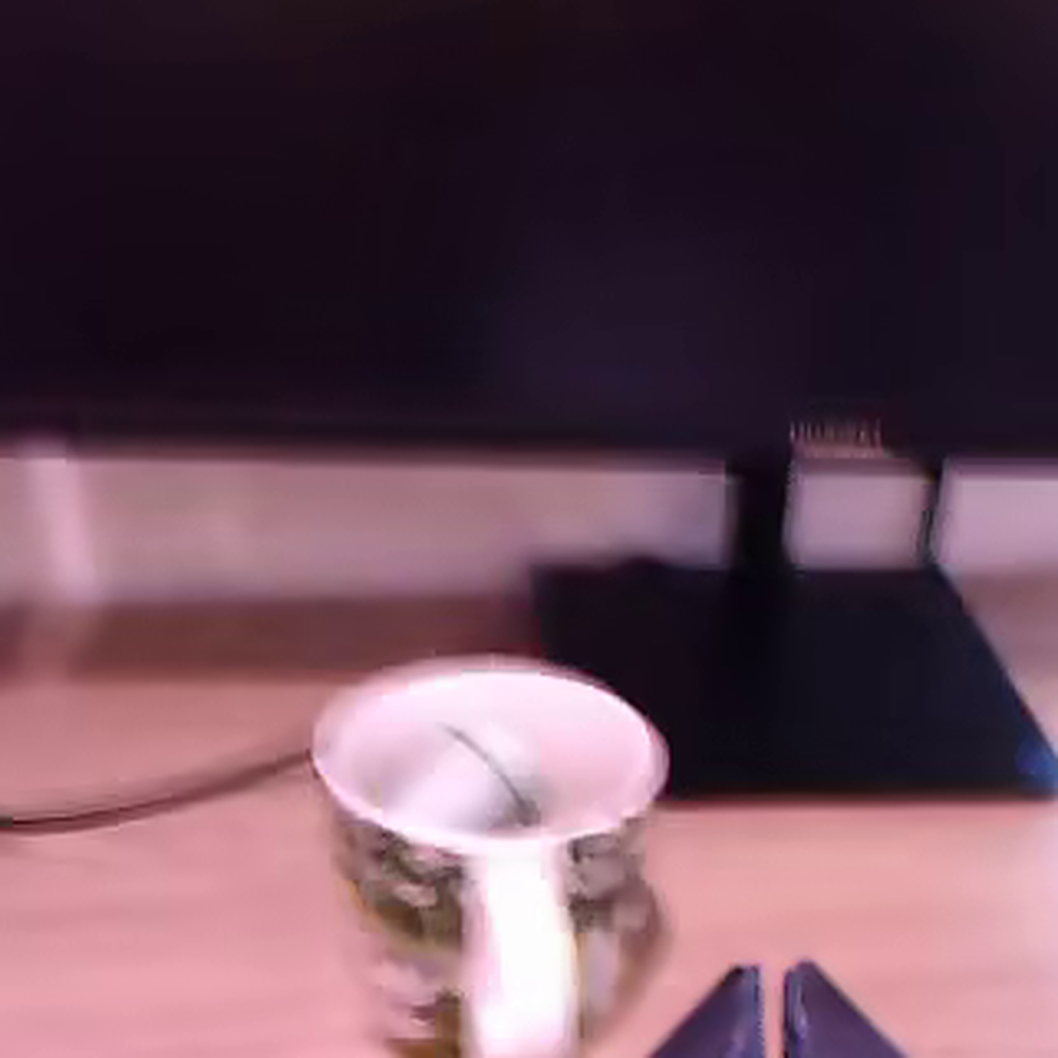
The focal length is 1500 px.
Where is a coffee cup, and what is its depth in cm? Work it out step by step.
Position in the image: (489, 858)
Edges: (357, 904), (644, 829)
Apparent size = sqrt((644 - 357)^2 + (904 - 829)^2) = 297 px
Physical size ≈ 7.1 cm
Depth = focal length * physical size / apparent size = 1500 * 7.1 / 297 = 35.9 cm
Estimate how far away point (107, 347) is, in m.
0.433
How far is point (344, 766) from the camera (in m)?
0.372
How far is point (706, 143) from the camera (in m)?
0.422
